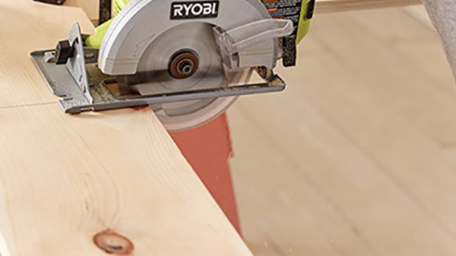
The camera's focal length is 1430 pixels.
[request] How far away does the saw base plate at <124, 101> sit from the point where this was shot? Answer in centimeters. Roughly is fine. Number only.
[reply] 139
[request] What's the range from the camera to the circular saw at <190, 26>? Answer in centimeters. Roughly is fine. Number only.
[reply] 141
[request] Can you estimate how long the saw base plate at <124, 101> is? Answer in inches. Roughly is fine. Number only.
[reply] 9
